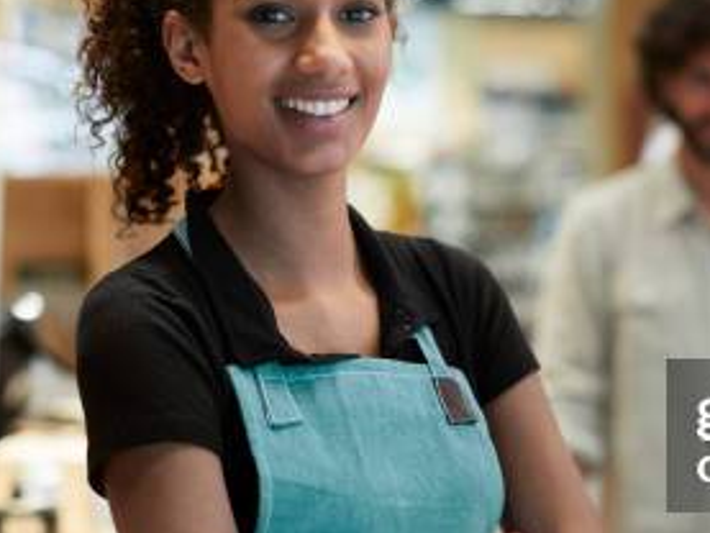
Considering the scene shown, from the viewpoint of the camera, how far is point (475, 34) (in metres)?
16.3

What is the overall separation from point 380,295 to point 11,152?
8.68 ft

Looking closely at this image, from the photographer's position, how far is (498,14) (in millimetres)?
16855

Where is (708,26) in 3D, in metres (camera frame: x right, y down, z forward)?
(0.65, -0.44, 3.04)

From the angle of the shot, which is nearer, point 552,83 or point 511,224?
point 511,224

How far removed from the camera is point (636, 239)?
9.29 feet

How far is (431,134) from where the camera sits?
1529cm

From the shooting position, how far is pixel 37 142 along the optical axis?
428cm

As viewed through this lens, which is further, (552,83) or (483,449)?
(552,83)

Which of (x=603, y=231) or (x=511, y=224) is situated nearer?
(x=603, y=231)

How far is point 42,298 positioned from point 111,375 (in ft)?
5.96

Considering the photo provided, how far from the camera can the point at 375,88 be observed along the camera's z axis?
142 centimetres

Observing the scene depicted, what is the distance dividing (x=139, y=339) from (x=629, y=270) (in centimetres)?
158

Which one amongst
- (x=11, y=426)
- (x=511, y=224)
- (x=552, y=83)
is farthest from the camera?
(x=552, y=83)

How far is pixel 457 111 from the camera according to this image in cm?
1609

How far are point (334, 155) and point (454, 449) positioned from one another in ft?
0.88

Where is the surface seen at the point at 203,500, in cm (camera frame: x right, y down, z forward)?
(-11, 18, 129)

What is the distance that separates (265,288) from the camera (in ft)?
4.73

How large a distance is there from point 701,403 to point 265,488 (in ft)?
1.62

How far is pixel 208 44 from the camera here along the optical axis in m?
1.42

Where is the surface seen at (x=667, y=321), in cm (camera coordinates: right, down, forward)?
(49, 9, 259)

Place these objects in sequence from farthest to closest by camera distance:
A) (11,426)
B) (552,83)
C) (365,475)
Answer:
(552,83), (11,426), (365,475)

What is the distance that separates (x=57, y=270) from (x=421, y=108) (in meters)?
12.3
